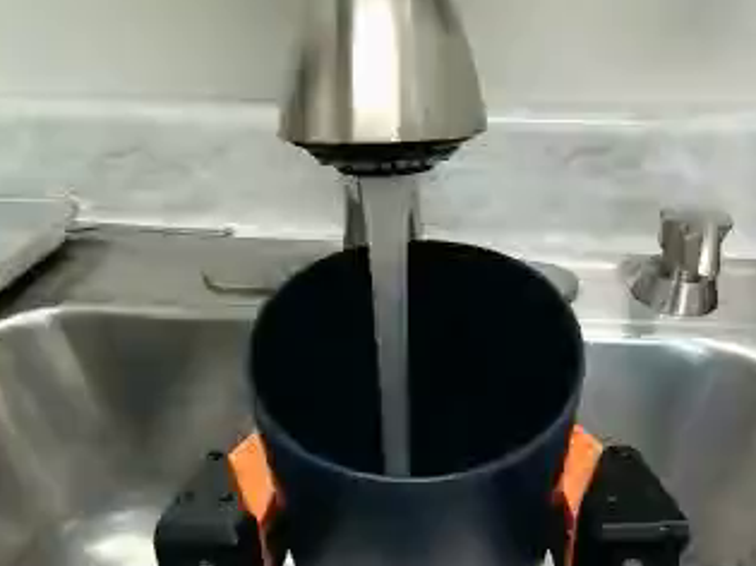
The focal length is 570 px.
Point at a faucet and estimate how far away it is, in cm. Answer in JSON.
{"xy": [675, 281], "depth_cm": 37.5}
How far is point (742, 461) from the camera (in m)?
0.35
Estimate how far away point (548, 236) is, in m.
0.46
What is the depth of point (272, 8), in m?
0.41
